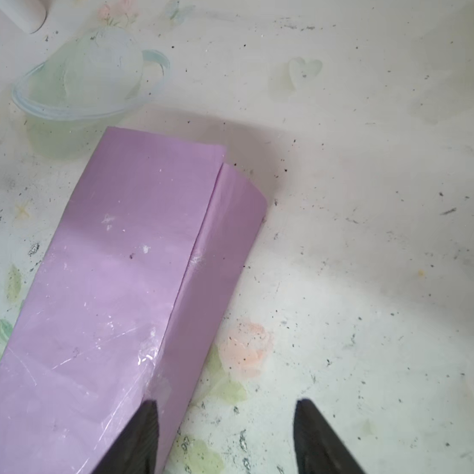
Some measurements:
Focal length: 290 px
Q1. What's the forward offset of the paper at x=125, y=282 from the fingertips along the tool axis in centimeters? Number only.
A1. 12

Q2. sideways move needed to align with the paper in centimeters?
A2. left: 7

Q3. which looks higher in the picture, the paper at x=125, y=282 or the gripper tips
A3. the paper at x=125, y=282

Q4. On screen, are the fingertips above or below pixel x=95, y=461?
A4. above

